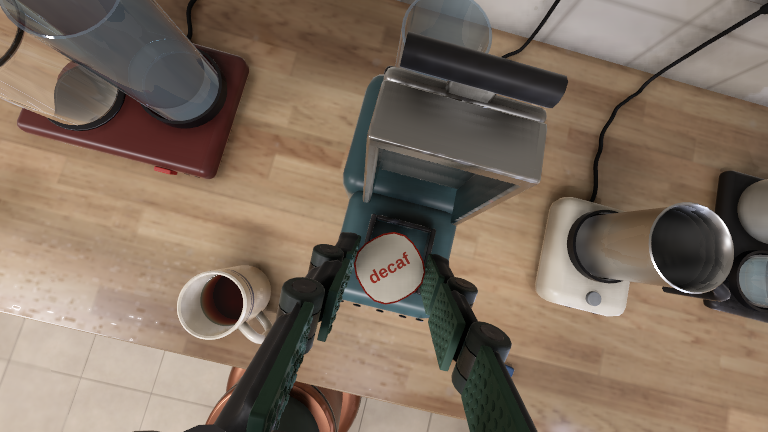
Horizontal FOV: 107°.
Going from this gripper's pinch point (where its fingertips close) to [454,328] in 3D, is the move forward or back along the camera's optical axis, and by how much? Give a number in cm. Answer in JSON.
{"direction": "back", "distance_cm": 5.1}

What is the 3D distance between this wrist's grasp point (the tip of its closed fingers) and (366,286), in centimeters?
2.0

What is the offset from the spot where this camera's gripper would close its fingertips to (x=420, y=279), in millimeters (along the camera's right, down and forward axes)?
(19, 5, 14)

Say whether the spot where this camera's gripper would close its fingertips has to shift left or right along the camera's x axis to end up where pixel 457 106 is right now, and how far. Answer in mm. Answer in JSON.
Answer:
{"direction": "right", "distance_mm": 26}

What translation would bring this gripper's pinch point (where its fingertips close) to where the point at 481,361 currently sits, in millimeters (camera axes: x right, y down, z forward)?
(30, 16, -66)

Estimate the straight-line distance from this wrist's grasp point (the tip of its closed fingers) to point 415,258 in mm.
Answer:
23

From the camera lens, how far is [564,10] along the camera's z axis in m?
0.426

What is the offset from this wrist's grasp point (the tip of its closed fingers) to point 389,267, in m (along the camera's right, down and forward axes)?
(0.000, -0.002, 0.013)

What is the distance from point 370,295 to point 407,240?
4.1cm

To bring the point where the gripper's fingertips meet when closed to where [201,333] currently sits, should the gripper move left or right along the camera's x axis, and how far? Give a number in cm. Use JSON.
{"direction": "left", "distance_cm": 21.4}

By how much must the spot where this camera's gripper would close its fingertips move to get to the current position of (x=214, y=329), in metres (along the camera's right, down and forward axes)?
(-0.211, 0.104, 0.186)

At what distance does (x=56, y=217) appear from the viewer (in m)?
0.416

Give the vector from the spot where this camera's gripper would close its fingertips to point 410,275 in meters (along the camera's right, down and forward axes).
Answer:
(0.013, 0.003, 0.014)

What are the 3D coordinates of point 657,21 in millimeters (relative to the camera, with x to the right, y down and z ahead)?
(387, -275, 408)

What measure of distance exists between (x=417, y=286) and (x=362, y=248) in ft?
0.137

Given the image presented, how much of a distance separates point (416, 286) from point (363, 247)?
41 millimetres

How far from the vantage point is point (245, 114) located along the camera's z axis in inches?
17.61

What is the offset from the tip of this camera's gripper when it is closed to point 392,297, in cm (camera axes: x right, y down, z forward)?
(0.2, 1.6, 1.2)

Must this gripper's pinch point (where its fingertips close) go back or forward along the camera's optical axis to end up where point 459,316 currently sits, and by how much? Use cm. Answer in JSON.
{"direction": "back", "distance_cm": 4.8}

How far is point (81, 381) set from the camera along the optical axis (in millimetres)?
1216
